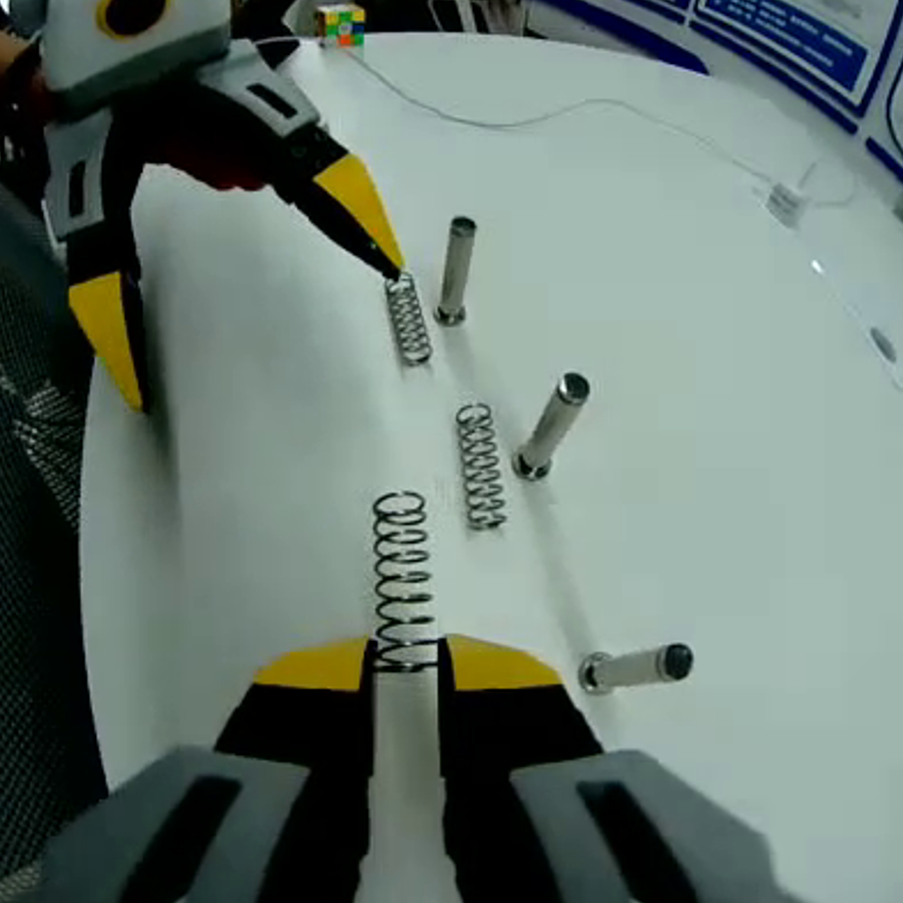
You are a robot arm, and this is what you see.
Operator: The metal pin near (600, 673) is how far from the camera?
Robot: Estimated at 14.6cm.
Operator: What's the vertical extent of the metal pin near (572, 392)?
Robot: Its top is 5.8cm up.
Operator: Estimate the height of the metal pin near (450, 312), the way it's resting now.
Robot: I'd say 5.9cm.
